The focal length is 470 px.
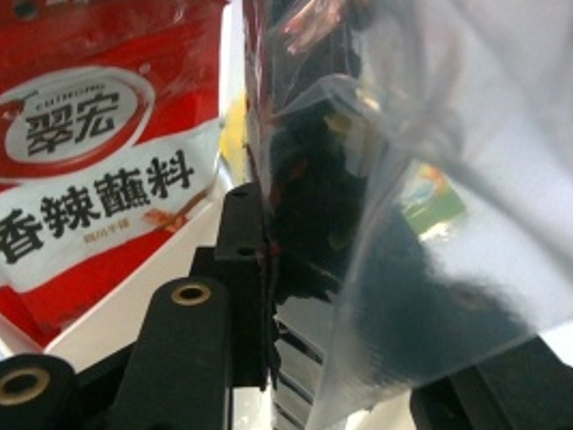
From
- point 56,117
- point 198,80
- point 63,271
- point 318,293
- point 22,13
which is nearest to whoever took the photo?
point 318,293

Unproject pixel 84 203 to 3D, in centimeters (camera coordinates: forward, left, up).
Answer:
(23.6, 10.5, 0.6)

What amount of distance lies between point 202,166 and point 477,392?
22.4 cm

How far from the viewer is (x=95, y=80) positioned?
19.4 cm

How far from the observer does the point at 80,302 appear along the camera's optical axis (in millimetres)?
267

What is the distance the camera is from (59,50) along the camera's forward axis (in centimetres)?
17.7

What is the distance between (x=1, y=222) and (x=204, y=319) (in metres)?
0.192

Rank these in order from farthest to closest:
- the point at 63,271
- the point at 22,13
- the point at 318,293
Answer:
1. the point at 63,271
2. the point at 22,13
3. the point at 318,293

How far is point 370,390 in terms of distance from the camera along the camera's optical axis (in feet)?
0.257

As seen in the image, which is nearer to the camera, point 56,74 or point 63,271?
point 56,74

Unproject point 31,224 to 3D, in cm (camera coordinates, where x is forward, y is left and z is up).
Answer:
(22.4, 12.7, -0.5)

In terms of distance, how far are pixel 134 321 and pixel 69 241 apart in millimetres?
64

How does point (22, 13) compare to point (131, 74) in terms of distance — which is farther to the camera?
point (131, 74)

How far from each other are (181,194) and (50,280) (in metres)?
0.085

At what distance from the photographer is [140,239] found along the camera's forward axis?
26.8cm

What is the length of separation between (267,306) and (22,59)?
0.152m

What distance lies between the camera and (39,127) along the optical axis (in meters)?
0.194

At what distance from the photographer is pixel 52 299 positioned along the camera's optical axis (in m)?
0.254

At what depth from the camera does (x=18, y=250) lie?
8.89 inches

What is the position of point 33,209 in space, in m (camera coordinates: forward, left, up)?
(0.221, 0.124, 0.003)

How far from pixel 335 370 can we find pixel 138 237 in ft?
0.686

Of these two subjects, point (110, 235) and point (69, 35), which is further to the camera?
point (110, 235)

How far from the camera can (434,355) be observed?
0.221ft
